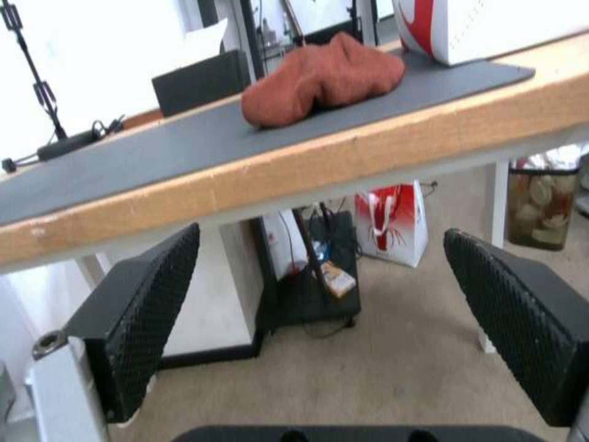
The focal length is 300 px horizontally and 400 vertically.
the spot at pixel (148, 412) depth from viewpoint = 112.2 cm
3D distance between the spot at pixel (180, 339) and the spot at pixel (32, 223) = 106.4 cm
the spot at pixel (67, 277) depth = 117.1 cm
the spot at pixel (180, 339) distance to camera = 121.5 cm
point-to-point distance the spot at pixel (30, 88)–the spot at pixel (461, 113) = 119.1 cm
